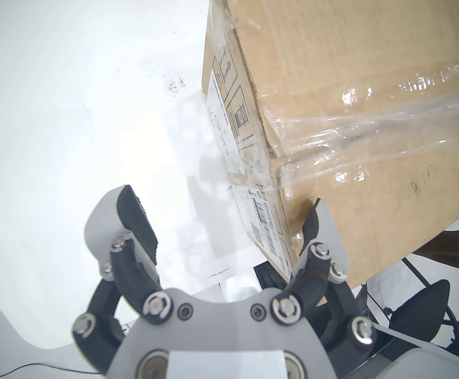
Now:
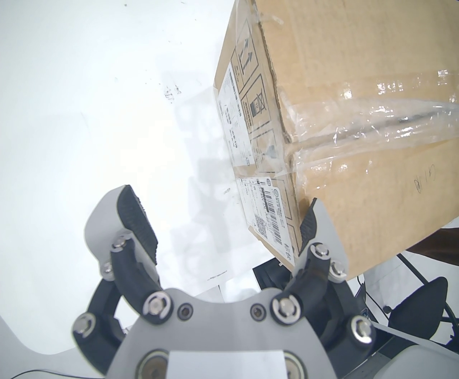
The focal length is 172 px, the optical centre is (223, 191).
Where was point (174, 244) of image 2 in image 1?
[175, 242]
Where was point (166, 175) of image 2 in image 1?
[168, 172]
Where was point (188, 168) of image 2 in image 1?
[191, 166]
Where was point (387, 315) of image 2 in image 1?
[388, 316]
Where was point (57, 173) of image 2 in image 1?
[59, 168]
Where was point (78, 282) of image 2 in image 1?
[79, 278]
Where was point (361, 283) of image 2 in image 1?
[363, 284]
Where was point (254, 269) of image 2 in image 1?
[254, 267]
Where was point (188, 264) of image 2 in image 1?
[189, 262]
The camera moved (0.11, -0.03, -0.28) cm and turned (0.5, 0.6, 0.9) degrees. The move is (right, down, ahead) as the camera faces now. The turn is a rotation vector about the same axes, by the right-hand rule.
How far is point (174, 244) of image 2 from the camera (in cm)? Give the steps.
In image 1: (175, 242)
Lens distortion: small
Corrected for the turn = (175, 242) rotated by (-0.5, -0.6, -0.9) degrees = (174, 245)
Disparity in y = 245 − 244 = 1 px, too small to triangulate
Depth by eye ≈ 27.1 cm
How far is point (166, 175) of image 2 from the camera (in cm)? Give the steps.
In image 1: (168, 172)
Lens distortion: small
Corrected for the turn = (168, 172) rotated by (-0.5, -0.6, -0.9) degrees = (166, 174)
Disparity in y = 174 − 175 = -1 px, too small to triangulate
Depth by eye ≈ 25.7 cm
